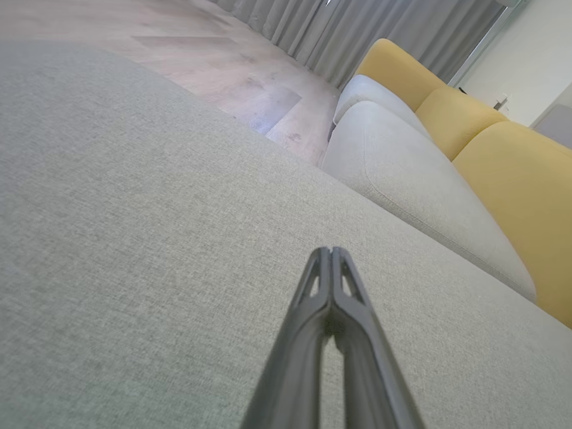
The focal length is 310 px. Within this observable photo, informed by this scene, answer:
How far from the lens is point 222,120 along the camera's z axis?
0.388 m

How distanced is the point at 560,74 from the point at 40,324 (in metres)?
2.312

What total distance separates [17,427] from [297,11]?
12.416 ft

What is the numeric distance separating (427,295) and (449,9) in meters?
3.693

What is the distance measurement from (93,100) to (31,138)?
8.2 cm

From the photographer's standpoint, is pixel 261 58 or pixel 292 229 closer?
pixel 292 229

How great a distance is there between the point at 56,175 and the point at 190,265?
0.094 m

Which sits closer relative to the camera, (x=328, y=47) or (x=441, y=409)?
(x=441, y=409)

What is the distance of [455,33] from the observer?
2.997m

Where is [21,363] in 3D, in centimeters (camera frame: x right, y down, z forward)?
(-9.9, 5.6, 12.0)

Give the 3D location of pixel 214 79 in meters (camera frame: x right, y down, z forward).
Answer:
(-0.351, -0.670, 1.617)

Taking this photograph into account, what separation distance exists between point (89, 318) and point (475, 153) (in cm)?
162.7

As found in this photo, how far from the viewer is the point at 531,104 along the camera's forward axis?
1.665 meters

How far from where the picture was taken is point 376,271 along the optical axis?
26.8 centimetres

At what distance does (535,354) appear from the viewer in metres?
0.293

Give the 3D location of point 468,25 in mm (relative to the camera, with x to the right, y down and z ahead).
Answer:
(1833, -1918, 2939)

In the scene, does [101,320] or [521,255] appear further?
[521,255]

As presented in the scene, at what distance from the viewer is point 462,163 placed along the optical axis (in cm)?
144.6

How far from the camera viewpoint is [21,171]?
0.184 m

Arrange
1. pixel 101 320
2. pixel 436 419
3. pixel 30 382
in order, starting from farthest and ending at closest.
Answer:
1. pixel 436 419
2. pixel 101 320
3. pixel 30 382

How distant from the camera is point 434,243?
42.5 centimetres

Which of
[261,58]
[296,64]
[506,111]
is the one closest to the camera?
[506,111]

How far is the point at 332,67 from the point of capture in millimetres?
3392
